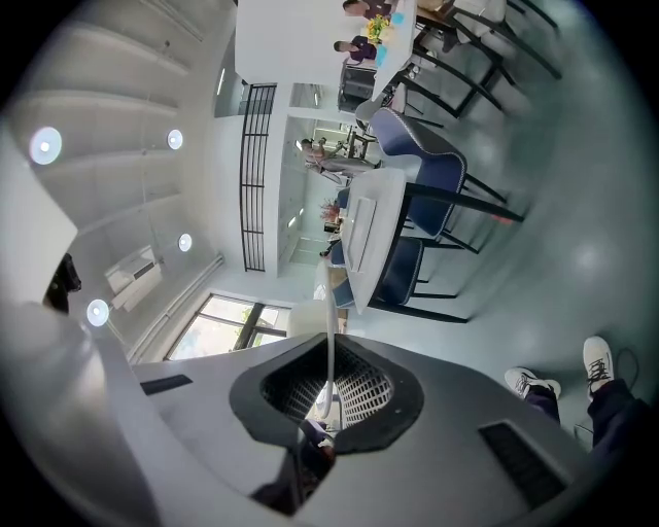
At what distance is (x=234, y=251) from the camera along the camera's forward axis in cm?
505.8

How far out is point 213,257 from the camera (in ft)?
16.459

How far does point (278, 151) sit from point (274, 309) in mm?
4645

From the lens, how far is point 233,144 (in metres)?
3.427

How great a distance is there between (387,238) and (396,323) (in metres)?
1.511

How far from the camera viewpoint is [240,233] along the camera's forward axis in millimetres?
4755

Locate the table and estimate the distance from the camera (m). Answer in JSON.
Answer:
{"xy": [382, 201], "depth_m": 0.578}

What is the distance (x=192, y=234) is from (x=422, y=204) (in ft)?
21.278

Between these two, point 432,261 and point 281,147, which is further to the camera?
point 281,147

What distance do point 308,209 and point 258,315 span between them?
4.774m

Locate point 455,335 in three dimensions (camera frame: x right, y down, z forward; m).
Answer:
(0.796, 0.490, 0.799)

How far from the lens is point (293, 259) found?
638.9cm

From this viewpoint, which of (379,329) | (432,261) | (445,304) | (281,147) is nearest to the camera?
(445,304)

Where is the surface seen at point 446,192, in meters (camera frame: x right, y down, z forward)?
(0.405, -0.237, 0.460)

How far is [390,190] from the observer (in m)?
0.512

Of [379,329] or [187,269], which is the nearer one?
[379,329]

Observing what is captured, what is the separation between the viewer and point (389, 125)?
50.6 cm

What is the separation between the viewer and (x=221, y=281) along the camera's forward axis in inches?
183.20
